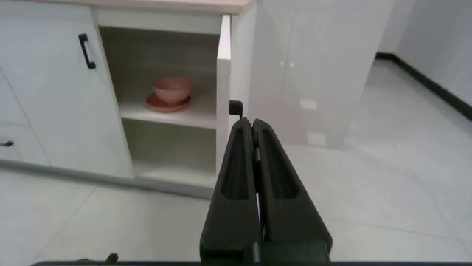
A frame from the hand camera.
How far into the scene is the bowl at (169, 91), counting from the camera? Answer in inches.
34.1

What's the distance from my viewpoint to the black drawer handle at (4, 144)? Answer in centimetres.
102.6

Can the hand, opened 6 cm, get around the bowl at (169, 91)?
no

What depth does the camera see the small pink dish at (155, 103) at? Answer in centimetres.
89.9

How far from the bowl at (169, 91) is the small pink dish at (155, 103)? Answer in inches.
3.2

